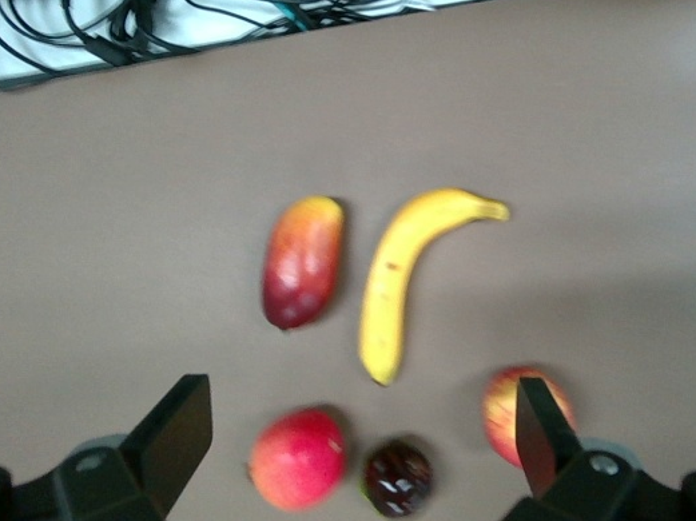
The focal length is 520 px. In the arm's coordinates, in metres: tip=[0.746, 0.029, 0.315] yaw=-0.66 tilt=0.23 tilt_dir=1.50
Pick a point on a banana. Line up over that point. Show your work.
Banana: pixel (437, 211)
Spot straight below the gripper: (431, 311)
Error right in the picture ≈ 0.010 m
Error up in the picture ≈ 0.089 m
Picture right, in the arm's axes = (cos(yaw), sin(yaw)) = (cos(-0.66), sin(-0.66)) = (0.790, -0.613)
Picture up, in the arm's axes = (-sin(yaw), cos(yaw)) = (0.613, 0.790)
Move = error right * picture right + error up * picture up = 0.010 * (0.790, -0.613) + 0.089 * (0.613, 0.790) = (0.062, 0.064) m
Target = tip + move = (0.746, 0.029) + (0.062, 0.064) = (0.808, 0.093) m
Distance to move = sqrt(0.062^2 + 0.064^2) = 0.089 m
Lined up to begin with (within 0.02 m)? 0.089 >= 0.02, so no
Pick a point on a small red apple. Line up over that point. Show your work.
Small red apple: pixel (298, 462)
Spot straight below the gripper: (431, 311)
Error right in the picture ≈ -0.106 m
Error up in the picture ≈ -0.116 m
Picture right, in the arm's axes = (cos(yaw), sin(yaw)) = (cos(-0.66), sin(-0.66)) = (0.790, -0.613)
Picture up, in the arm's axes = (-sin(yaw), cos(yaw)) = (0.613, 0.790)
Move = error right * picture right + error up * picture up = -0.106 * (0.790, -0.613) + (-0.116) * (0.613, 0.790) = (-0.155, -0.027) m
Target = tip + move = (0.746, 0.029) + (-0.155, -0.027) = (0.591, 0.002) m
Distance to move = sqrt((-0.155)^2 + (-0.027)^2) = 0.157 m
Lined up to begin with (within 0.02 m)? 0.157 >= 0.02, so no
